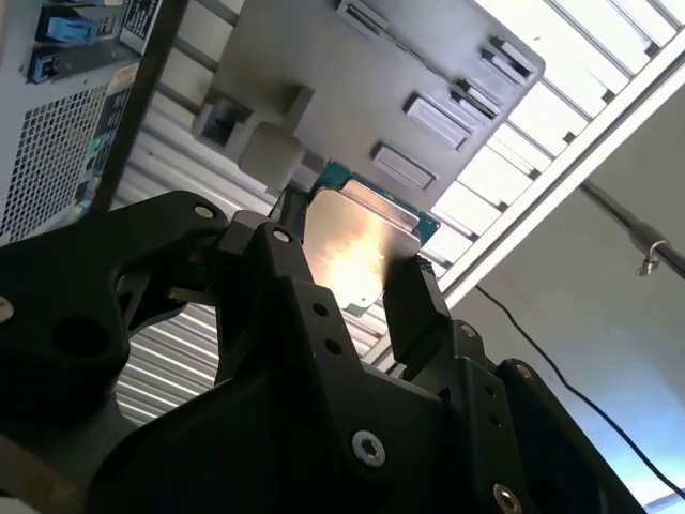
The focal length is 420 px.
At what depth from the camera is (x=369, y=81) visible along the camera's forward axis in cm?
33.5

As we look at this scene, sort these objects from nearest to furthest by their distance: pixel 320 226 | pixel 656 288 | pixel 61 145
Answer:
pixel 320 226, pixel 61 145, pixel 656 288

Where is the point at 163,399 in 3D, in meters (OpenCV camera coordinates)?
(-0.238, 0.192, 0.562)

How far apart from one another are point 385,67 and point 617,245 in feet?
4.467

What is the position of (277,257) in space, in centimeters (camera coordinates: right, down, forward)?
(-1.4, 0.0, 9.5)

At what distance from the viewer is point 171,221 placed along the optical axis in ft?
0.308

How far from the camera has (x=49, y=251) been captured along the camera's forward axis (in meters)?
0.072

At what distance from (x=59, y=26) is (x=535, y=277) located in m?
1.496

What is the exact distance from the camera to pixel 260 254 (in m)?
0.098

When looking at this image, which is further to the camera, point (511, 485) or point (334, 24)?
point (334, 24)

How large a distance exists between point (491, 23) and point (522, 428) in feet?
1.008

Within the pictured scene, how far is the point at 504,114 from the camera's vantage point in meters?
0.343

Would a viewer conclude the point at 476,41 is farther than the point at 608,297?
No

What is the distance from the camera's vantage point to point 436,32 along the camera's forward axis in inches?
12.41

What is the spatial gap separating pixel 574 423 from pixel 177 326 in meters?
0.463

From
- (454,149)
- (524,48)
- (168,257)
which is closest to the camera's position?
(168,257)

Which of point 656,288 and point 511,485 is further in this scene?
point 656,288

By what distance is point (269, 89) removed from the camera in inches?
13.42

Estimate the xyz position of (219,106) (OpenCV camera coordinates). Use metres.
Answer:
(-0.097, -0.120, 0.337)

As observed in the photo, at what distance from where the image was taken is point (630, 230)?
0.552 metres

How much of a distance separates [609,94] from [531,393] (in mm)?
337

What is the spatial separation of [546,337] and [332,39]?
1.578 metres

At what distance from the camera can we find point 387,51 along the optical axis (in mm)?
324
